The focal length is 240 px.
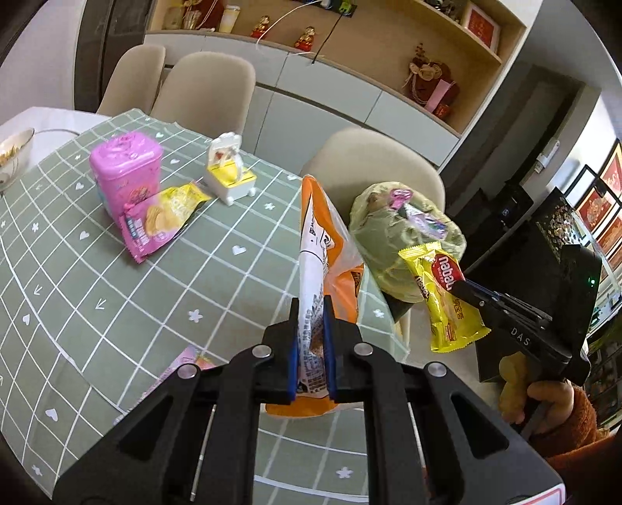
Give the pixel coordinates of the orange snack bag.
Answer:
(316,241)

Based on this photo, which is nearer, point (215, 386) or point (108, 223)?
point (215, 386)

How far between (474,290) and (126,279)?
14.26 inches

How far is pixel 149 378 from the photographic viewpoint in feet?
0.513

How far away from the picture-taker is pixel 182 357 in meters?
0.184

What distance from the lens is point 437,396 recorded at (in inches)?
2.01

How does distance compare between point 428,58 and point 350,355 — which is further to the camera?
point 428,58

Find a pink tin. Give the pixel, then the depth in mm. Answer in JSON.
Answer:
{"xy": [123, 171], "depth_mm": 178}

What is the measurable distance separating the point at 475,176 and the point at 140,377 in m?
3.204

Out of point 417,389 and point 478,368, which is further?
point 478,368

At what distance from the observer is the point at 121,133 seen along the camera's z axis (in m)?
0.337

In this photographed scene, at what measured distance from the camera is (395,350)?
0.266 meters

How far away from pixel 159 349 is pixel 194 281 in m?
0.084

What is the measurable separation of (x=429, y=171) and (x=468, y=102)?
755 mm

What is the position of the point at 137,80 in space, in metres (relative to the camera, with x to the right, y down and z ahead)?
(-0.811, -0.797, 0.694)

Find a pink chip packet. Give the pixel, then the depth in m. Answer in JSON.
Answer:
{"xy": [150, 228], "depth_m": 0.232}

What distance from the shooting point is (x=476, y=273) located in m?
1.793

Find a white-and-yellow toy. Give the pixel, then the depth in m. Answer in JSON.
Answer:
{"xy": [229, 171], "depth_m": 0.325}

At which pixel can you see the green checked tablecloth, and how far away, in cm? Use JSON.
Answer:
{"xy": [116, 290], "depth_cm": 18.9}

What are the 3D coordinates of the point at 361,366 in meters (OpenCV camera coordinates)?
(0.017, 0.039, 0.071)

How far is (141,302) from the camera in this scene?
0.197 meters

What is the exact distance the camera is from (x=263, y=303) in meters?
0.254
